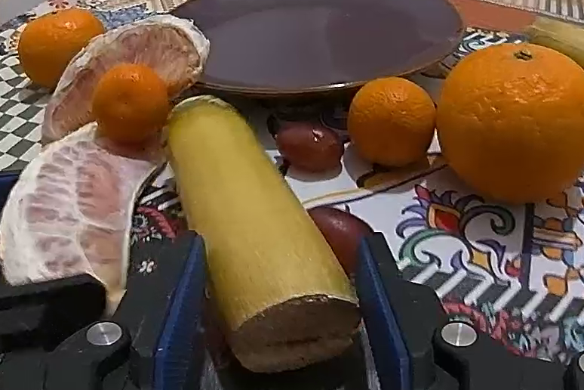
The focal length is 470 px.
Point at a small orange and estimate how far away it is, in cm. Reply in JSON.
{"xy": [392, 114], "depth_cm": 17.6}
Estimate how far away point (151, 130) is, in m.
0.19
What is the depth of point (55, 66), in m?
0.27
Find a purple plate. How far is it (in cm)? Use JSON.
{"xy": [296, 32], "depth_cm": 29.5}
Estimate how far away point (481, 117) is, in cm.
14.7
